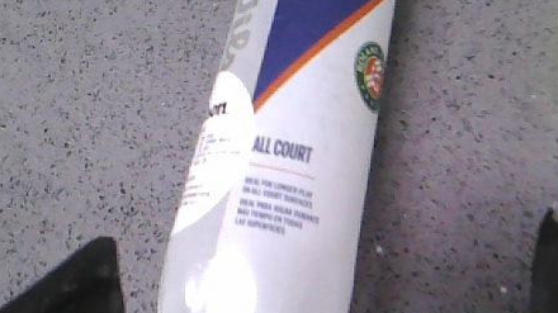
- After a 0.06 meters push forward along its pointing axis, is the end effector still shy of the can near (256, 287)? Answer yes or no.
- Yes.
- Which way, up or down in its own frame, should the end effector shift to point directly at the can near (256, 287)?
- Down.
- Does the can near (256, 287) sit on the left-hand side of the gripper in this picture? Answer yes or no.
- Yes.
